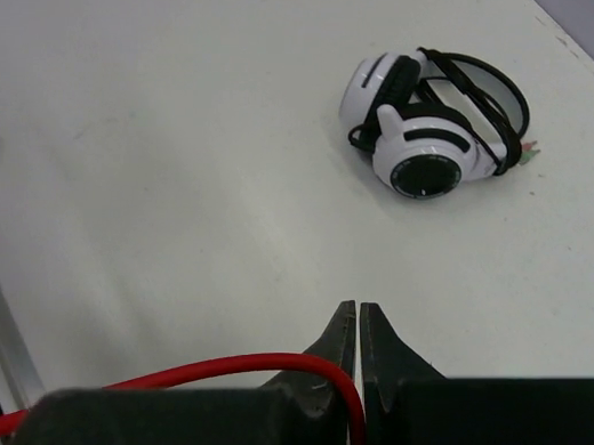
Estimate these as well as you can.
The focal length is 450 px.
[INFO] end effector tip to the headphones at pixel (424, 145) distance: 26.9 cm
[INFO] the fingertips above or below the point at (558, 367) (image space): above
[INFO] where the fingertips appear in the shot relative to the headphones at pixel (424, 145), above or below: below
